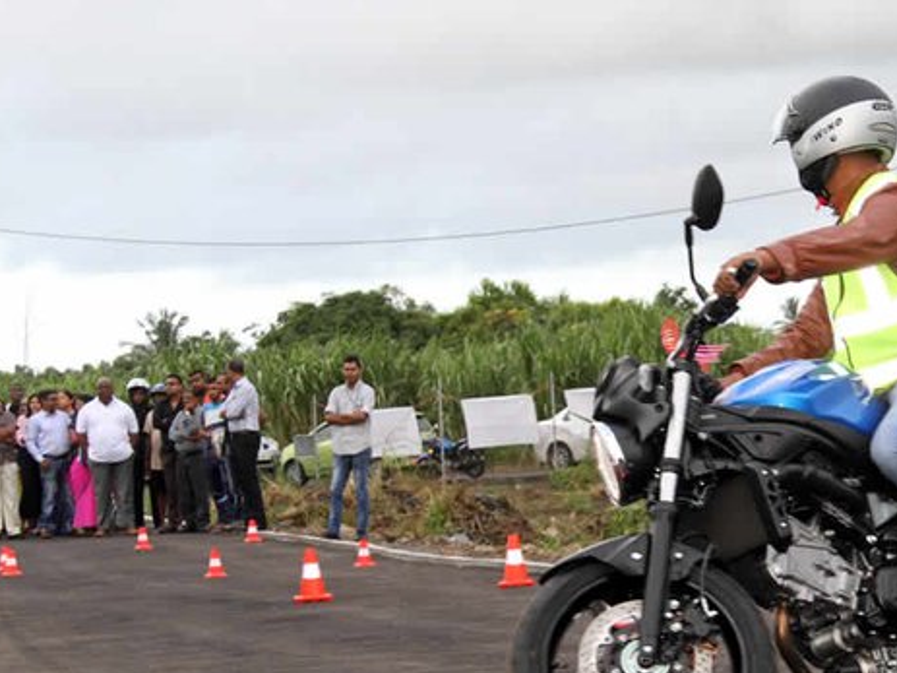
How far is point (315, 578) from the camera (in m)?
16.328
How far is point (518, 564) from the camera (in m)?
16.625
